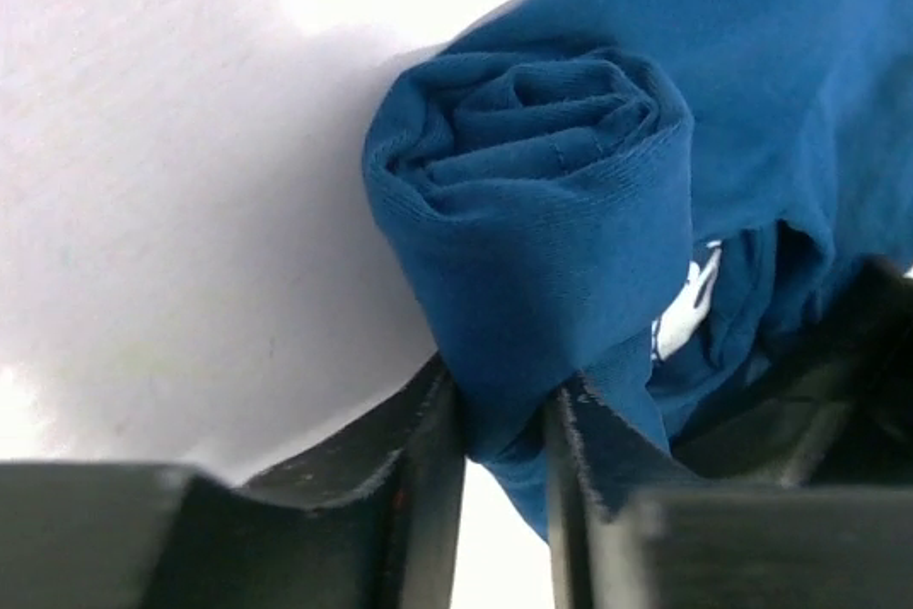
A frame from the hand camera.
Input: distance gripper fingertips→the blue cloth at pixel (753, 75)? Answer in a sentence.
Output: The gap from the gripper tips to the blue cloth at pixel (753, 75) is around 8.6 cm.
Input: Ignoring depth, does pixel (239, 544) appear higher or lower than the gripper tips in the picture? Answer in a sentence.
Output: In the picture, pixel (239, 544) appears lower than the gripper tips.
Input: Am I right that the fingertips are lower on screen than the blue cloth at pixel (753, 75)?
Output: Yes.
